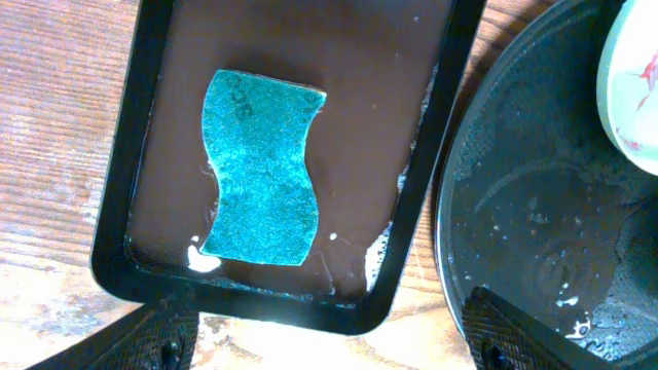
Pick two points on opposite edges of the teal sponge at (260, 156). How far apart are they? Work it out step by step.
Physical span ≈ 12.1 cm
Opposite edges: (254, 263), (266, 77)
Span in pixels = √((266 - 254)² + (263 - 77)²) = 186 px
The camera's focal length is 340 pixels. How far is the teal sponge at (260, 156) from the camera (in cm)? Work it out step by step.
Depth = focal length × physical span / span in pixels = 340 × 12.1 / 186 = 22.1 cm
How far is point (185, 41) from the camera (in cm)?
20.6
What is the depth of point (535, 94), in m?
0.25
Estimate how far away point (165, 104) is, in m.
0.21
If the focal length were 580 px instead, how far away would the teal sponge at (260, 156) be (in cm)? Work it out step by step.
Depth = focal length × physical span / span in pixels = 580 × 12.1 / 186 = 37.7 cm
